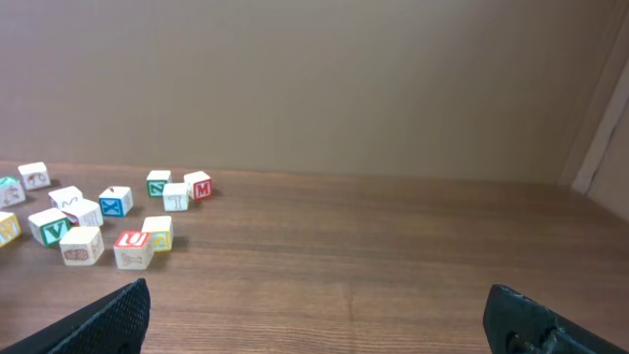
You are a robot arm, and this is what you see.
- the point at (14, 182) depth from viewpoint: 478 mm.
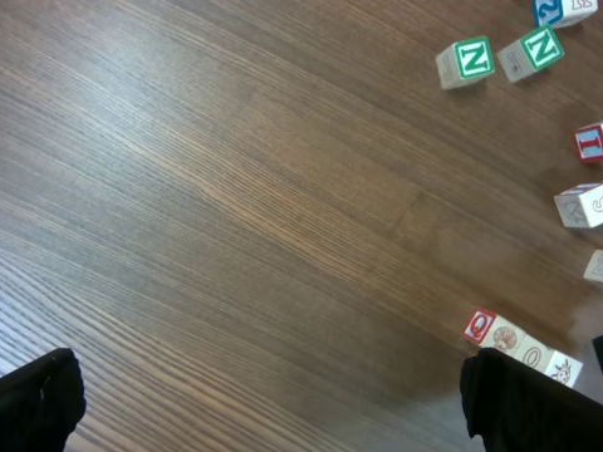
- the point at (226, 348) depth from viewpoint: 338 mm.
